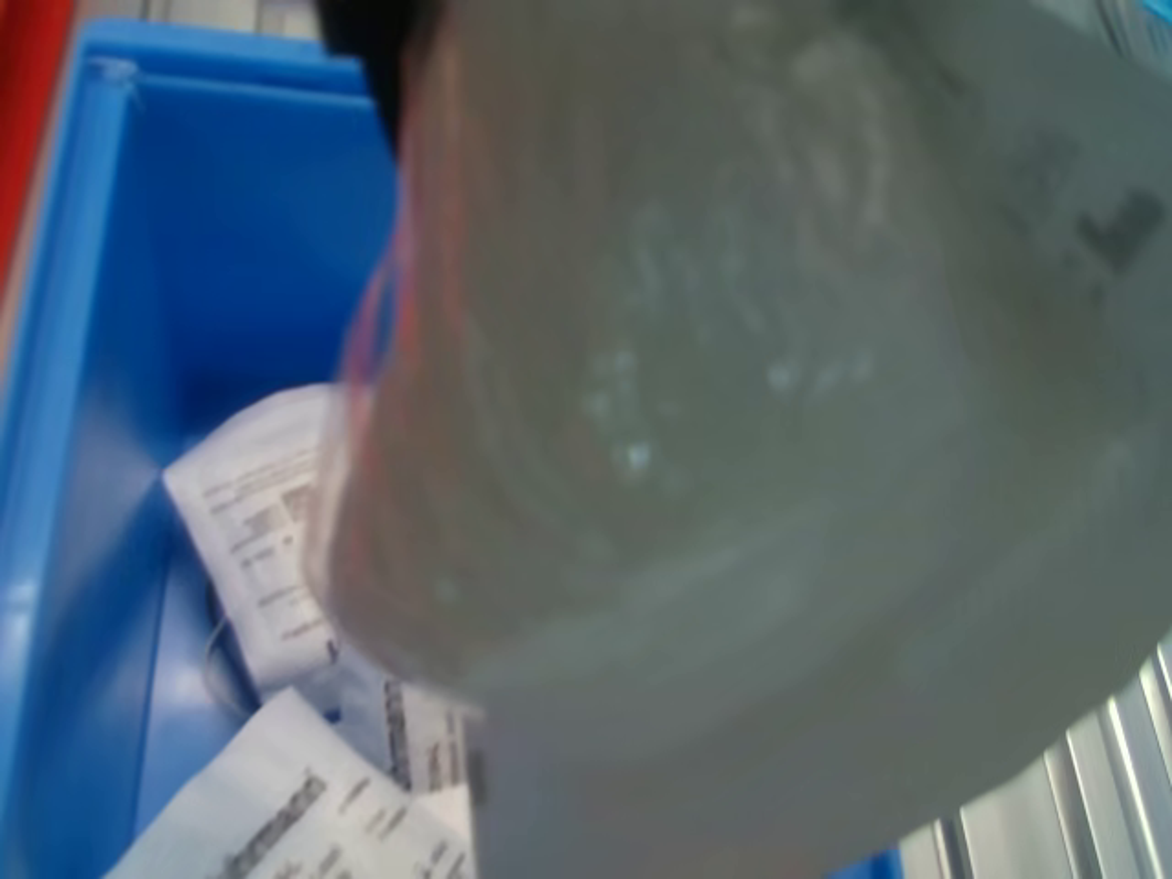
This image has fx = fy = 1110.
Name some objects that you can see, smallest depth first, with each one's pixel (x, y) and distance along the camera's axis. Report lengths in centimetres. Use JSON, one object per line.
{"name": "white labeled packet", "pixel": [286, 797], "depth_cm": 22.9}
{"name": "white labeled packet", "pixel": [412, 733], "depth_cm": 26.0}
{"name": "blue plastic bin", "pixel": [220, 206], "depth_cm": 26.4}
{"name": "white labeled packet", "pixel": [242, 495], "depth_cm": 28.1}

